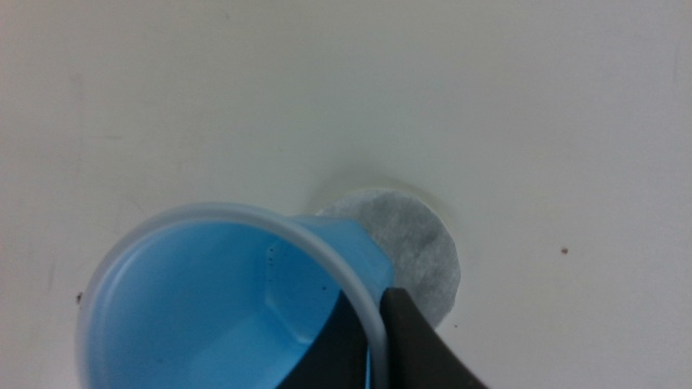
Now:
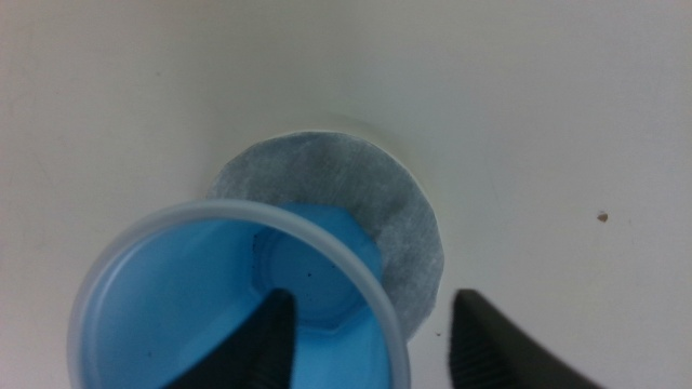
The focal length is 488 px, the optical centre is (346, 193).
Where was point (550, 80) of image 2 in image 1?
[530, 162]
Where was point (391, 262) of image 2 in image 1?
[426, 274]
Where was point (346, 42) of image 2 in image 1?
[401, 134]
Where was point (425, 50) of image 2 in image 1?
[451, 140]
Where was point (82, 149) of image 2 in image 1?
[228, 195]
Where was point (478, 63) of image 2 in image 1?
[484, 149]
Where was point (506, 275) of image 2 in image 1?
[502, 287]
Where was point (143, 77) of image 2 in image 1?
[273, 152]
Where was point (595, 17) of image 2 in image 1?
[558, 125]
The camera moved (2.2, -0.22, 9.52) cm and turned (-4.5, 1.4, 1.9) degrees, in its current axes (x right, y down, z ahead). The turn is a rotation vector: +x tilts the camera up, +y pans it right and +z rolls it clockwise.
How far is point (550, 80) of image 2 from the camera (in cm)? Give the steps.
In image 1: (530, 162)
Lens distortion: small
Corrected for the turn = (530, 162) rotated by (4.5, -1.4, -1.9) degrees = (516, 118)
Disparity in y = 118 - 80 = 38 px
Pixels from centre = 118 - 193 = -75 px
Depth = (focal length × move down - pixels from centre × move ahead) / disparity = (488 × (-0.22) - (-75) × 9.52) / 38 = (-107.36 - (-714)) / 38 = 606.64 / 38 = 16.0 cm
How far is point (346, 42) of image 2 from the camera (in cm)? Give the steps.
In image 1: (401, 134)
Lens distortion: small
Corrected for the turn = (401, 134) rotated by (4.5, -1.4, -1.9) degrees = (387, 93)
Disparity in y = 93 - 42 = 51 px
Pixels from centre = 93 - 193 = -100 px
Depth = (focal length × move down - pixels from centre × move ahead) / disparity = (488 × (-0.22) - (-100) × 9.52) / 51 = (-107.36 - (-952)) / 51 = 844.64 / 51 = 16.6 cm
